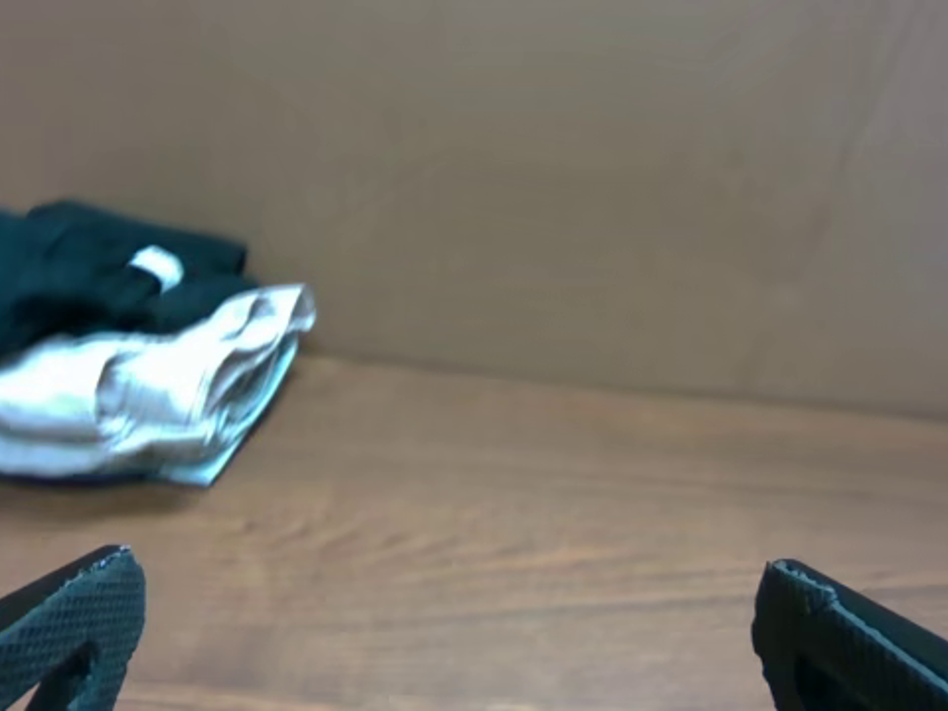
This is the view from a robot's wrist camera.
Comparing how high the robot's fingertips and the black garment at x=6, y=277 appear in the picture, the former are lower.
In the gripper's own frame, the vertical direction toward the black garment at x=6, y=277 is down.
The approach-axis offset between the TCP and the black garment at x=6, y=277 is 283mm.
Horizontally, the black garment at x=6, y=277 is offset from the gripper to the left.
